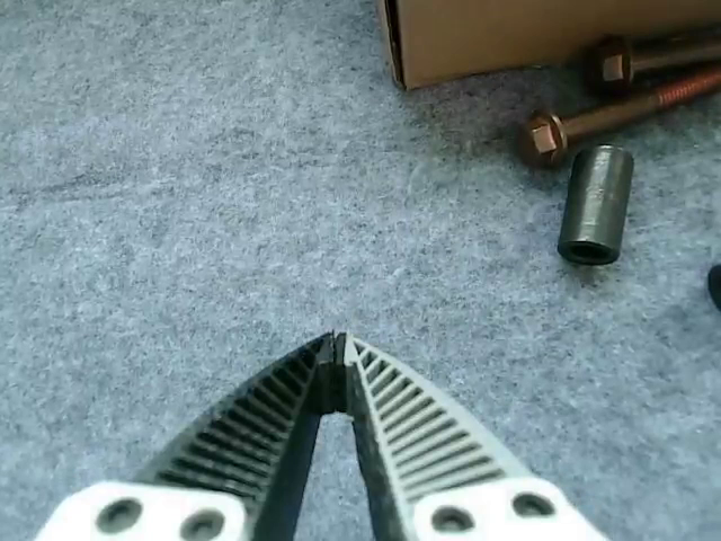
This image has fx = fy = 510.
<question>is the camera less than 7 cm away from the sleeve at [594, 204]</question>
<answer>No</answer>
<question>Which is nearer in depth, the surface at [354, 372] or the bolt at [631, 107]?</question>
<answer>The surface at [354, 372]</answer>
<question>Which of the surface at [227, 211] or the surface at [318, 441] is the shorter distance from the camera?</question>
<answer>The surface at [318, 441]</answer>
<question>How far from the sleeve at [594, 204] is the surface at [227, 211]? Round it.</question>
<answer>12 cm</answer>
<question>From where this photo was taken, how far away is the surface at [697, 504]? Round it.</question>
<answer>13 cm</answer>
